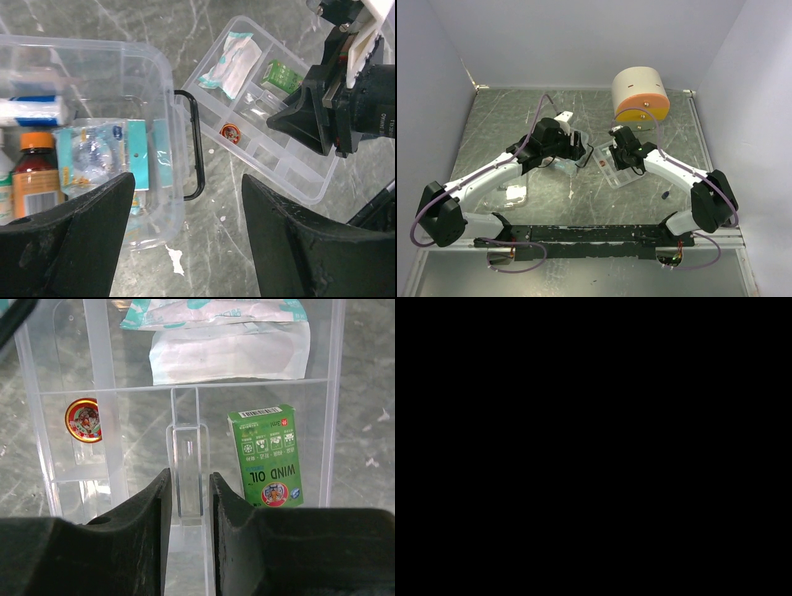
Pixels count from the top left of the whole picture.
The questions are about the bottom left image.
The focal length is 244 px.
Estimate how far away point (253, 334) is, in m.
0.12
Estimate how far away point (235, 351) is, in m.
0.13
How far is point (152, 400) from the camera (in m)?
0.20
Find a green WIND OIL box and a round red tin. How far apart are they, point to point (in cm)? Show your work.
Green WIND OIL box: at (266, 453), depth ≈ 12.9 cm
Round red tin: at (82, 420), depth ≈ 13.8 cm
Offset in the image plane ≈ 10.4 cm
Depth offset = 13.8 − 12.9 = 0.9 cm
Distance = √(offset in the image plane² + depth offset²) = √(10.4² + 0.9²) = 10.4 cm
